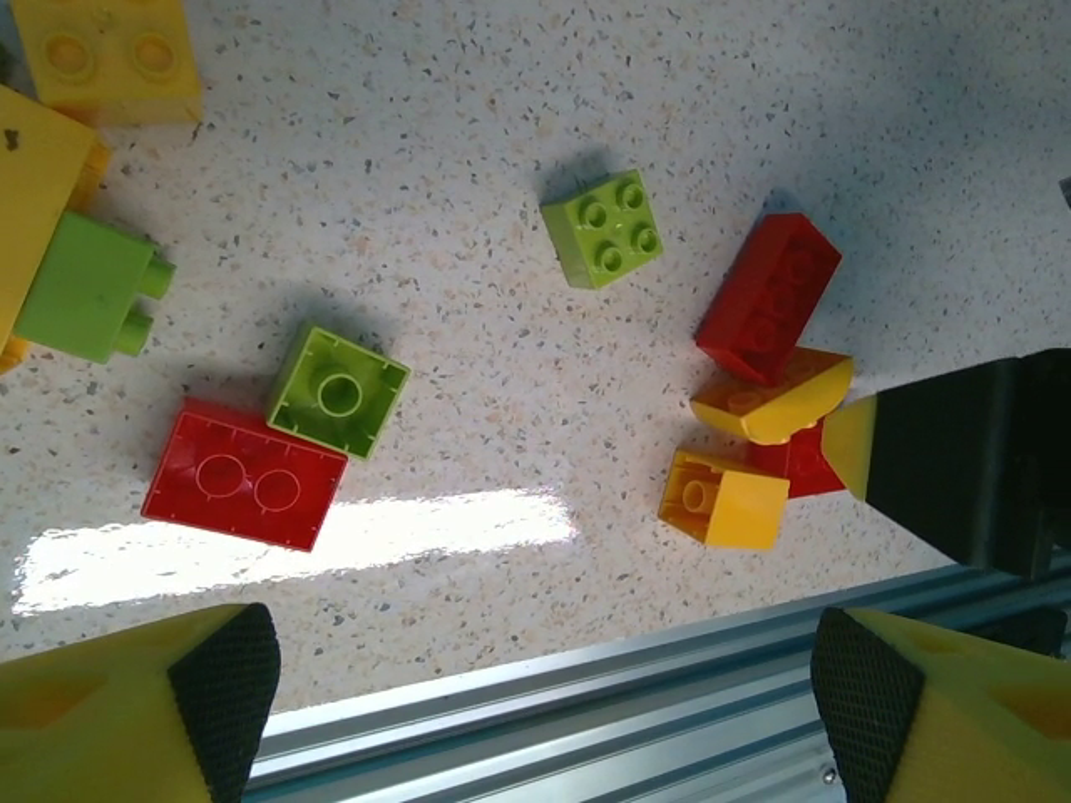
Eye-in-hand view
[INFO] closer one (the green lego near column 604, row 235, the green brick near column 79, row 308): the green brick
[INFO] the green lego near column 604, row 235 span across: 4 cm
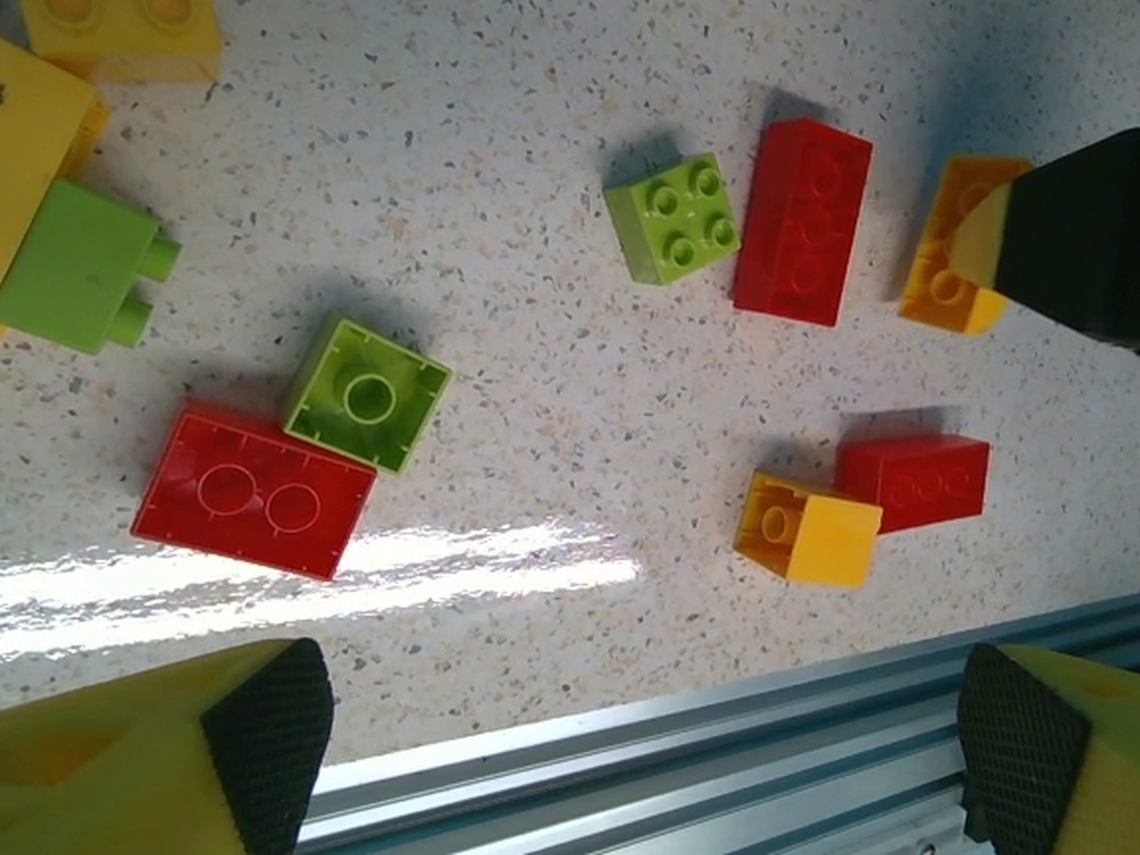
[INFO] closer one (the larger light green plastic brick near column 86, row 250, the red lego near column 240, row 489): the larger light green plastic brick
